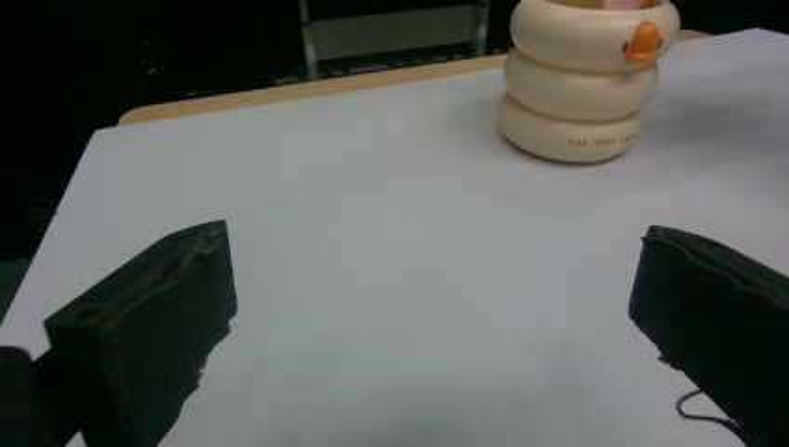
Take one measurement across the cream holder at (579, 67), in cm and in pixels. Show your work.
True span ≈ 9.4 cm
Edge pixels: (507, 81), (657, 81)
Span in pixels = 657 − 507 = 150 px
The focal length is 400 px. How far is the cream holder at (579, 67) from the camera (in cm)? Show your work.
Distance = focal length × true span ÷ span in pixels = 400 × 9.4 ÷ 150 = 25.1 cm
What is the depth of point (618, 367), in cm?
16.5
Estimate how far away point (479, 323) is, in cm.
18.3
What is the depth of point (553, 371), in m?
0.165
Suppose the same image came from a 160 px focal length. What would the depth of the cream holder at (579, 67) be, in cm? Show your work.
Distance = focal length × true span ÷ span in pixels = 160 × 9.4 ÷ 150 = 10.0 cm
